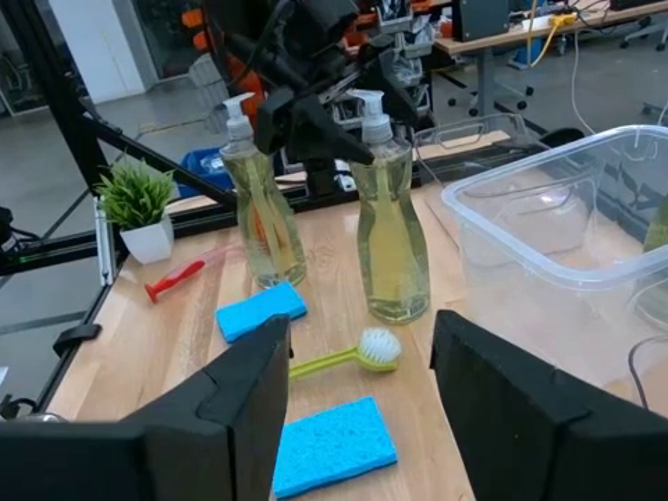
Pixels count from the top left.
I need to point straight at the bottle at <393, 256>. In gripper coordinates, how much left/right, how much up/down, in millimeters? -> right: 70 / down: 111
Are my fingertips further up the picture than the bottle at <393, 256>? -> no
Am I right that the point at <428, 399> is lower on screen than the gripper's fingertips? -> yes
